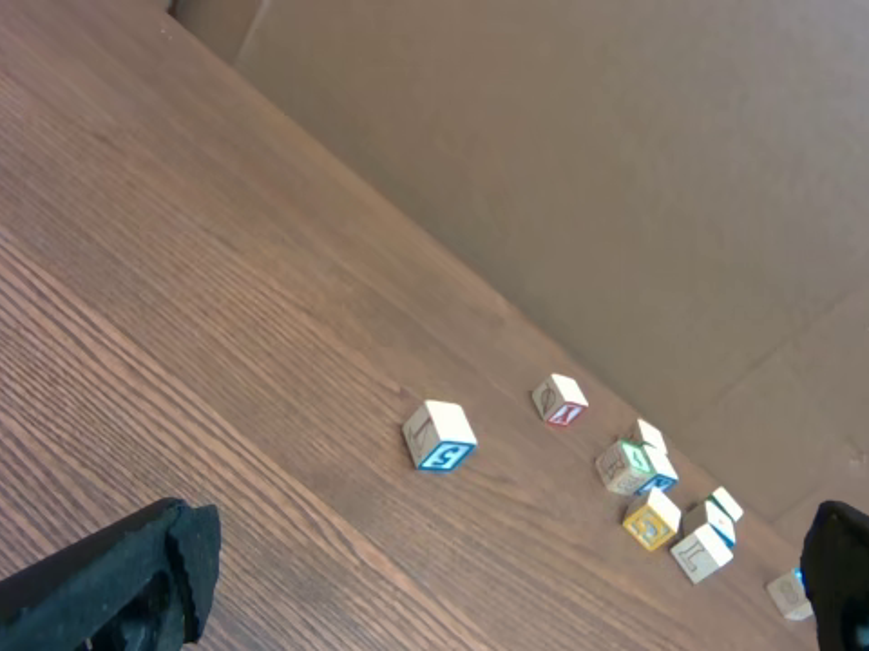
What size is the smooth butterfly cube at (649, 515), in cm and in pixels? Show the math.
True size ≈ 3.6 cm
Edge pixels: (635, 501), (670, 537)
Size in pixels = √((670 − 635)² + (537 − 501)²) = 50 px
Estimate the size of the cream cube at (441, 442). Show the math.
True size ≈ 4.5 cm
Edge pixels: (424, 402), (452, 468)
Size in pixels = √((452 − 424)² + (468 − 402)²) = 72 px
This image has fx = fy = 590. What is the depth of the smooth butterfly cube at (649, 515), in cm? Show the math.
Distance from the camera = focal length × true size ÷ size in pixels = 590 × 3.6 ÷ 50 = 42.5 cm
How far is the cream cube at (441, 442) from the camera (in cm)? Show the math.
Distance from the camera = focal length × true size ÷ size in pixels = 590 × 4.5 ÷ 72 = 36.9 cm
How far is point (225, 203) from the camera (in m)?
0.44
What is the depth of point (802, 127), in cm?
52.7
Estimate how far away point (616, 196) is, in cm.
59.4
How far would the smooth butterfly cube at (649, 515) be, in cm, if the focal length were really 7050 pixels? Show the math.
Distance from the camera = focal length × true size ÷ size in pixels = 7050 × 3.6 ÷ 50 = 507.6 cm
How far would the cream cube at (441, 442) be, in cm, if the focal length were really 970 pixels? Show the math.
Distance from the camera = focal length × true size ÷ size in pixels = 970 × 4.5 ÷ 72 = 60.6 cm
